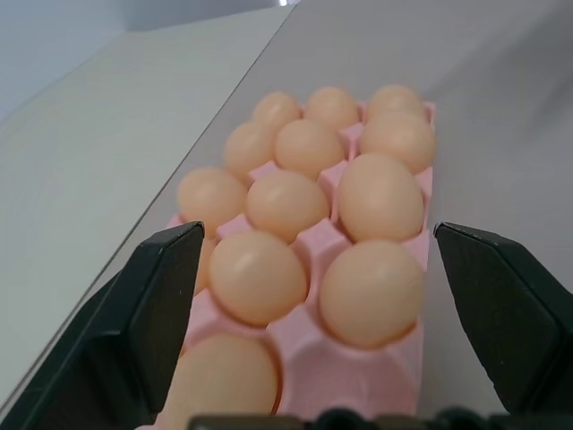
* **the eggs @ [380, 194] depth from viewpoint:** 15.1 cm
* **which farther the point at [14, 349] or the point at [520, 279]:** the point at [14, 349]
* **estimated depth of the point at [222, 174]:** 20.1 cm
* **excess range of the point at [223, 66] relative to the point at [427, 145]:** 26.9 cm
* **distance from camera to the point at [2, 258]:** 26.5 cm
